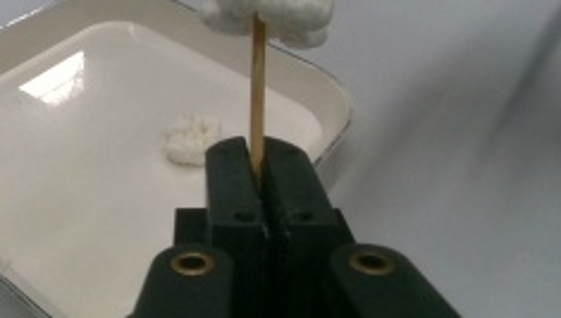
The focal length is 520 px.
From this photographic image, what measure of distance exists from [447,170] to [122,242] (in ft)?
0.44

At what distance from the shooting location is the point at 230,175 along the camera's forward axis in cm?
9.5

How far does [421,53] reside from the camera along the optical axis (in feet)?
0.94

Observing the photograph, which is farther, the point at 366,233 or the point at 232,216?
the point at 366,233

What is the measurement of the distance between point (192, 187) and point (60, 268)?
2.19 inches

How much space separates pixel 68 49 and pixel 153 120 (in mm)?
67

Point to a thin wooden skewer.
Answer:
(261, 68)

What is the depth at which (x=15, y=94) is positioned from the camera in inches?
8.30

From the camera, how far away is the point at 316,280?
0.08 metres

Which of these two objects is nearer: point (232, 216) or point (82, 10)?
point (232, 216)

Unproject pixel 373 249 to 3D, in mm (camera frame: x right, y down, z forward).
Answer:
(13, 13, 76)

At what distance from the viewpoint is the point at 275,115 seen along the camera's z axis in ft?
0.75

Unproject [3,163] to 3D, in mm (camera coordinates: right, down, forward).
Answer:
(-106, 2, 185)

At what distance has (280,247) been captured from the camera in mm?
81

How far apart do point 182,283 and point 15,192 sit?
5.44 inches

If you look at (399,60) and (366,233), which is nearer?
(366,233)

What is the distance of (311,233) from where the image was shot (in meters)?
0.08

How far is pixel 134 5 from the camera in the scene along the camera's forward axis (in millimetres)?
256
